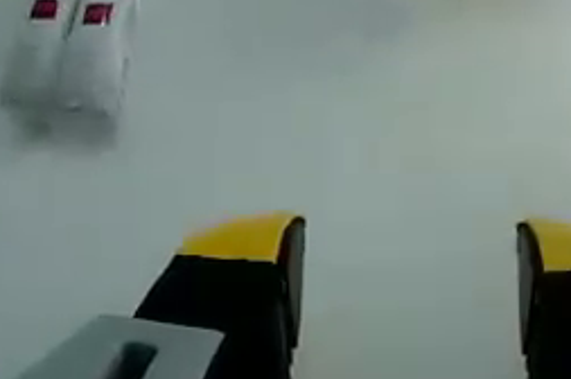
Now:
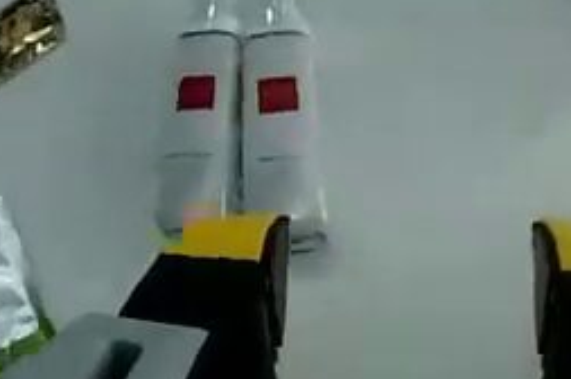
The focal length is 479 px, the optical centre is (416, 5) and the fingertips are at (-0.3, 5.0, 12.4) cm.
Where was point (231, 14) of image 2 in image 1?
out of view
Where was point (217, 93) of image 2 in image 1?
[58, 10]
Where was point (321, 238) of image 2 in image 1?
[107, 116]
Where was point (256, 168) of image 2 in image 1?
[70, 60]
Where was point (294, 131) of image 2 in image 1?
[101, 38]
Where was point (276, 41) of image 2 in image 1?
out of view
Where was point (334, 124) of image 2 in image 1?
[142, 51]
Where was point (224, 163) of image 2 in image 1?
[51, 56]
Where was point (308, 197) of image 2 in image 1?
[98, 81]
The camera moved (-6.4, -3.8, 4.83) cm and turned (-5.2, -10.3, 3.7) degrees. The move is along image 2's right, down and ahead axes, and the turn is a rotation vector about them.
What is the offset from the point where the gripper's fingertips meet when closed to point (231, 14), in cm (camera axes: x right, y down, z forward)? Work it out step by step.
Match in image 1: out of view, so can't triangulate
Depth by eye ≈ 19.7 cm
Right of the camera ≈ -8.0 cm
Down from the camera ≈ 0.4 cm
Offset = (right, down, depth) − fingertips = (-8.0, 0.4, 19.7) − (-0.3, 5.0, 12.4) = (-7.7, -4.6, 7.3) cm
Between the fingers? no
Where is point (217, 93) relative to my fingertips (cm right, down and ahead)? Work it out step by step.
Match in image 1: (58, 10)
Lens distortion: large, but it mostly cancels out here
With the camera's turn undone = (58, 10) rotated by (5.2, 10.3, -3.7) degrees = (177, -14)
Disparity in y = -14 − 93 = -107 px
Pixels from centre = -14 − 5 = -19 px
Depth = (focal length × move down − pixels from centre × move ahead) ÷ disparity = (479 × (-3.8) − (-19) × 4.83) ÷ (-107) = (-1820.2 − (-91.77)) ÷ (-107) = -1728.43 ÷ (-107) = 16.2 cm
Right of the camera ≈ -7.2 cm
Down from the camera ≈ 3.2 cm
Offset = (right, down, depth) − fingertips = (-7.2, 3.2, 16.2) − (-0.3, 5.0, 12.4) = (-6.9, -1.8, 3.8) cm
Between the fingers? no
